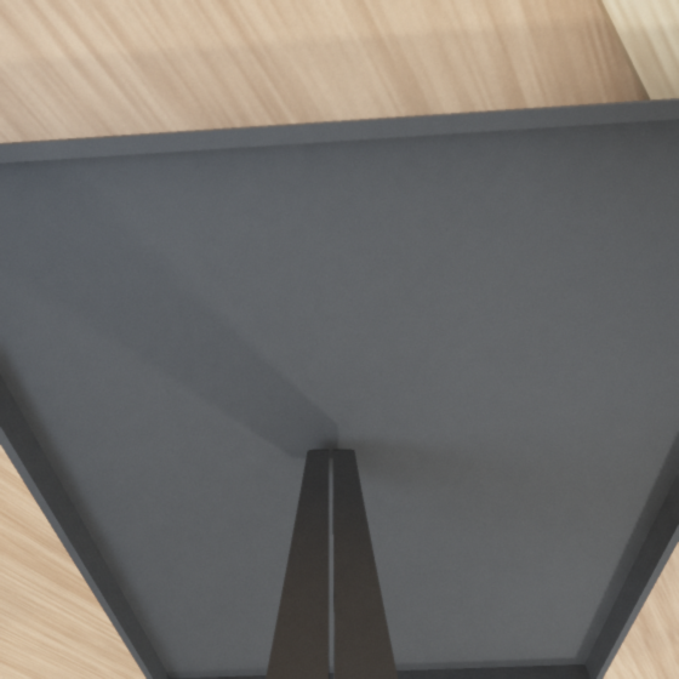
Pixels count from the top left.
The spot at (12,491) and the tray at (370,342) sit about thirteen centimetres from each other.
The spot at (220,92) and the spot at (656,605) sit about twenty-five centimetres from each other.
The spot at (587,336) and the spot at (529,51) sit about seven centimetres from each other.
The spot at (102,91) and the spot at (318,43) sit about four centimetres from each other.
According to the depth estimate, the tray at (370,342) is eleven centimetres from the camera.
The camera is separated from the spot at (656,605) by eighteen centimetres.
